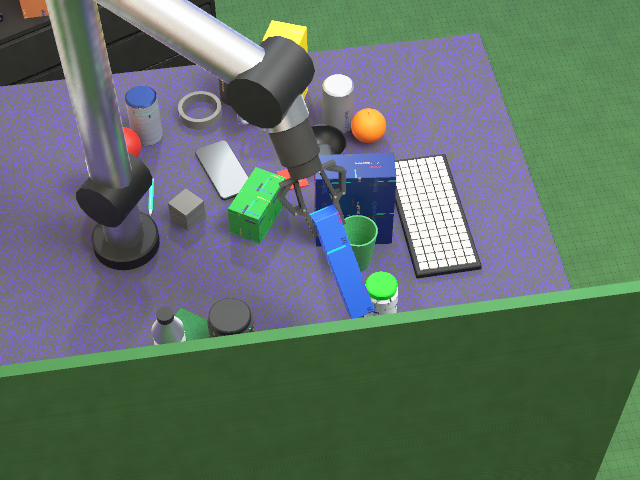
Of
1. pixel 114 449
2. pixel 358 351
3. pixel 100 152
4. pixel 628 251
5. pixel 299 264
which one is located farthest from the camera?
pixel 628 251

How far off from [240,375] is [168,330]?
0.299 meters

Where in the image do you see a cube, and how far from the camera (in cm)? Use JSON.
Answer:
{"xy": [186, 209], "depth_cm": 229.9}

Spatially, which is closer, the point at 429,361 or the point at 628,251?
the point at 429,361

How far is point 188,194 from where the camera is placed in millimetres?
2323

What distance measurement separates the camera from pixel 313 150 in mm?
1850

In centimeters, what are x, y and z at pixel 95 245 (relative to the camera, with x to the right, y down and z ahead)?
(-43.9, 1.1, 226.4)

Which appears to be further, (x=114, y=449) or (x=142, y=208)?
(x=142, y=208)

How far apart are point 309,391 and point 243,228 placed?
0.539 m

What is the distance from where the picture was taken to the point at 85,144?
2036 millimetres

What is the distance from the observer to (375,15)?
13.266ft

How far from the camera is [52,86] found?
2.586 metres

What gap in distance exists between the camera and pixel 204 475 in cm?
200.9

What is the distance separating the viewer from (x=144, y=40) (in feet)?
10.453

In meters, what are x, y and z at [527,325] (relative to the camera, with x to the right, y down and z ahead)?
(0.321, 0.132, 1.791)

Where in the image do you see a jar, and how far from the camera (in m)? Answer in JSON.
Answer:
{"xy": [382, 293], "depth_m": 2.113}

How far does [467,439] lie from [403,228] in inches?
18.40

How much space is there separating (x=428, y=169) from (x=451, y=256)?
0.762ft

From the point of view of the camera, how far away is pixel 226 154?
8.028 feet
